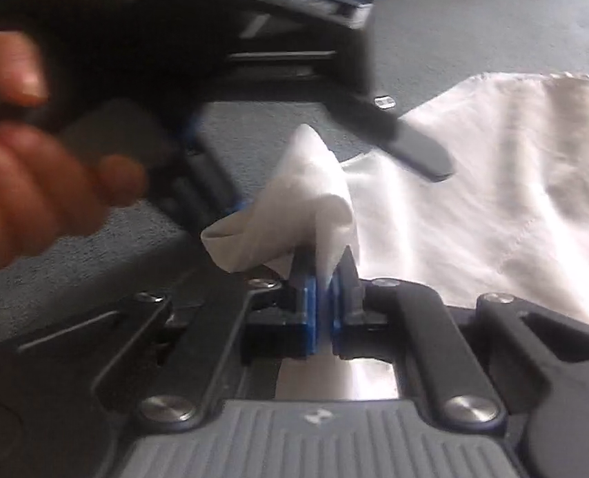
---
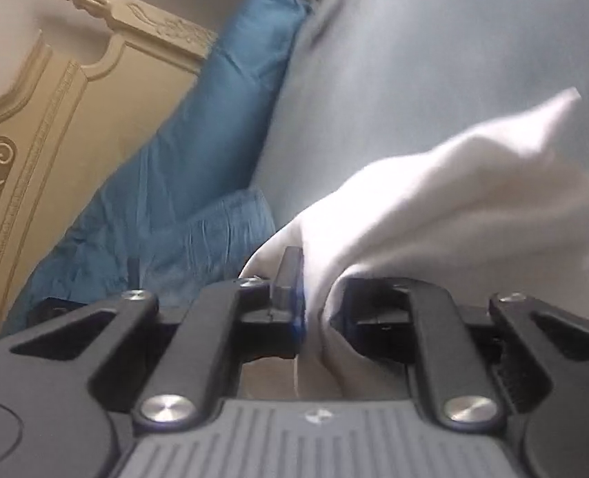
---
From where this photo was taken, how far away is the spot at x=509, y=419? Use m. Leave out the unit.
0.063
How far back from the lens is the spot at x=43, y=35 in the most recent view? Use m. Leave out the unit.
1.454
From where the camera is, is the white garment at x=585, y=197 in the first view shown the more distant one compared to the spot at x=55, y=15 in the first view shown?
yes
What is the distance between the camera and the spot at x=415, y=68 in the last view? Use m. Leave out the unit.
0.499
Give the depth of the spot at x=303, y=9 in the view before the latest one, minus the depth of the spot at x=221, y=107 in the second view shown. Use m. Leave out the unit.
-0.936
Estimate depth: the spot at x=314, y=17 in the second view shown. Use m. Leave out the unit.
1.043
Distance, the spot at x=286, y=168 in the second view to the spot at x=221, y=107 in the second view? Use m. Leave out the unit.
0.343
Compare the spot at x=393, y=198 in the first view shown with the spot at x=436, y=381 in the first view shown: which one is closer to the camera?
spot at x=436, y=381 in the first view shown
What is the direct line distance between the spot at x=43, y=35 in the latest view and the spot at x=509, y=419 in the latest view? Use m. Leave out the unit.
1.766
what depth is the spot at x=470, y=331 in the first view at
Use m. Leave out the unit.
0.091
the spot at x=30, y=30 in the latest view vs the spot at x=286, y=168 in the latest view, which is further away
spot at x=30, y=30 in the latest view
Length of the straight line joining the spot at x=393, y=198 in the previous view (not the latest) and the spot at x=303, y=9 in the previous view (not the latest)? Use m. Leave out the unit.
0.121
